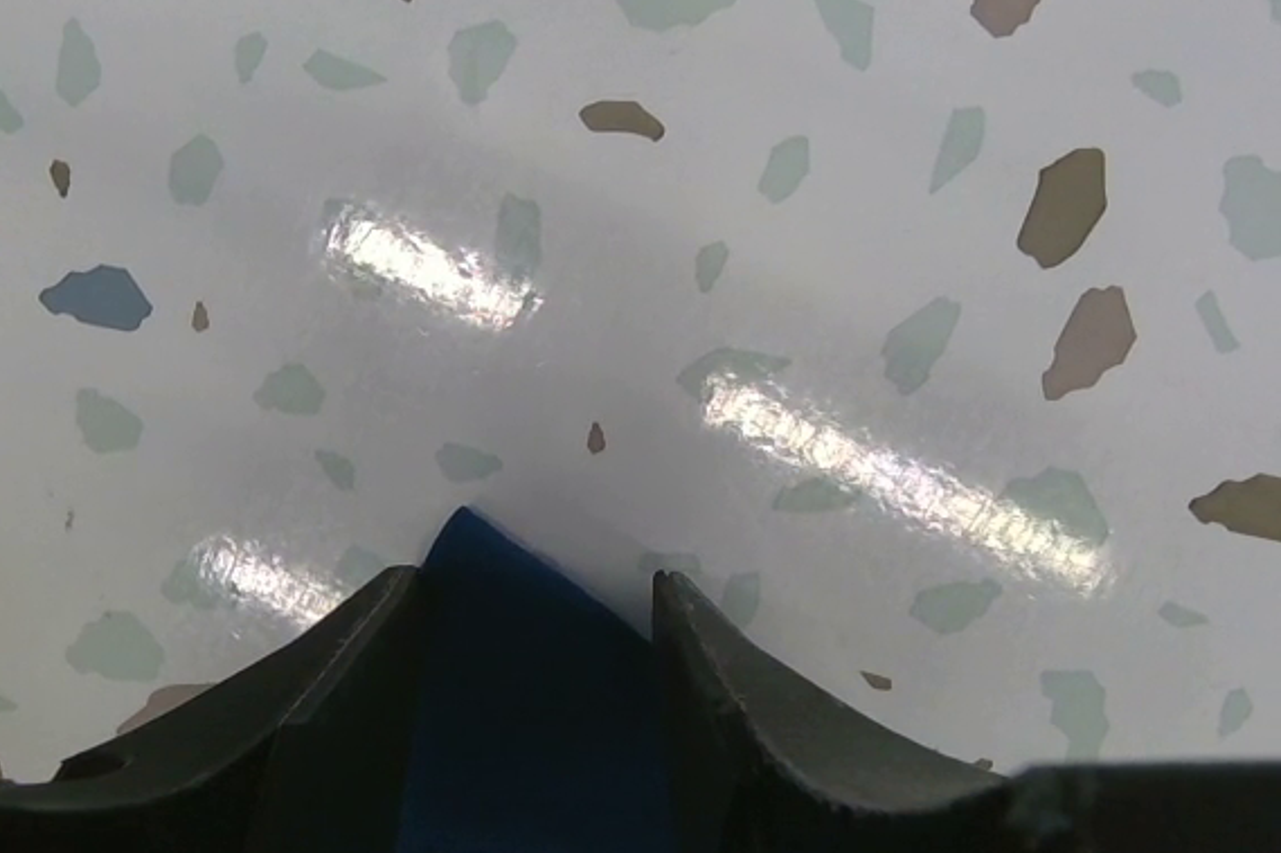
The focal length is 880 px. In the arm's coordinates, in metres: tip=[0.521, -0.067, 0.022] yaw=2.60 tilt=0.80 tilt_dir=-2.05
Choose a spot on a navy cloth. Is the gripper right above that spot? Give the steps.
Navy cloth: pixel (536, 836)
Going straight down, the gripper lands at: (538, 582)
Error right in the image: about -0.001 m
Error up in the image: about -0.046 m
Image right, in the arm's axes = (cos(yaw), sin(yaw)) = (cos(2.60), sin(2.60)) = (-0.857, 0.516)
Image up, in the arm's axes = (-sin(yaw), cos(yaw)) = (-0.516, -0.857)
Move = error right * image right + error up * image up = -0.001 * (-0.857, 0.516) + (-0.046) * (-0.516, -0.857) = (0.025, 0.039) m
Goal = tip + move = (0.521, -0.067) + (0.025, 0.039) = (0.546, -0.028) m
Distance to move = sqrt(0.025^2 + 0.039^2) = 0.046 m
Lined up (within 0.02 m)? 0.046 >= 0.02, so no
